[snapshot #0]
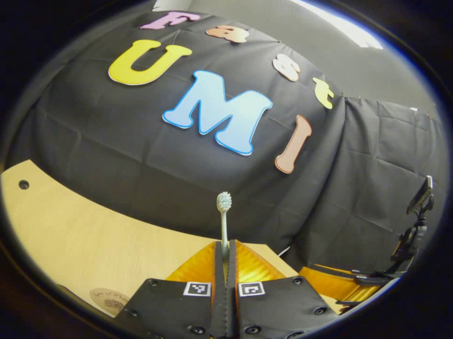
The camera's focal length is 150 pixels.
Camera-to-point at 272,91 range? around 0.654 meters
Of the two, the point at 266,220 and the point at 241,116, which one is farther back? the point at 266,220
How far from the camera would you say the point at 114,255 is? around 0.213 meters
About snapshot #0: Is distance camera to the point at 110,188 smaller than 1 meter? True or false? true
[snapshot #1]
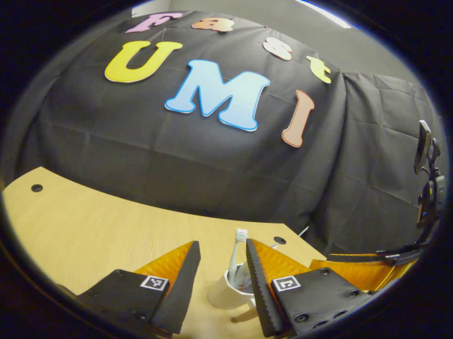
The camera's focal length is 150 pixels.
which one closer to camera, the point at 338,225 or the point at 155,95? the point at 155,95
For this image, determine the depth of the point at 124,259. around 0.194 meters
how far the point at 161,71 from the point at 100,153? around 0.476 meters
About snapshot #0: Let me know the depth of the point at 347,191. around 0.682 meters
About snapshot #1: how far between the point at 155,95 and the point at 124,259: around 0.634 meters
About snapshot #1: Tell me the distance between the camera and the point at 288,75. around 0.615 meters
